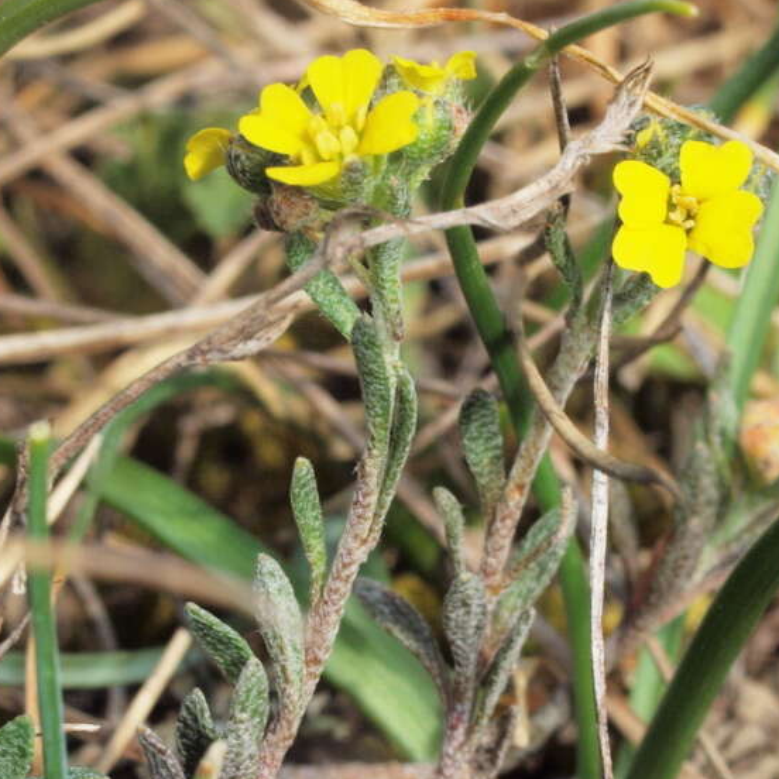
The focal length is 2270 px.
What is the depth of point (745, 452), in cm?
12.6
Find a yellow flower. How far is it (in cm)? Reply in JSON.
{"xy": [333, 120], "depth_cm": 9.9}
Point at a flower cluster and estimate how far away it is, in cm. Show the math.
Position in the image: (340, 127)
Endpoints: (185, 167), (470, 78)
Apparent span = √((470 - 185)² + (167 - 78)²) = 299 px
True span ≈ 1.3 cm
Distance = focal length × true span / apparent span = 2270 × 1.3 / 299 = 9.9 cm
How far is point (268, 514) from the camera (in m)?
0.150
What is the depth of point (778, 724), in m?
0.140
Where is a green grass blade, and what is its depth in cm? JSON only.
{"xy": [510, 357], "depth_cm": 11.5}
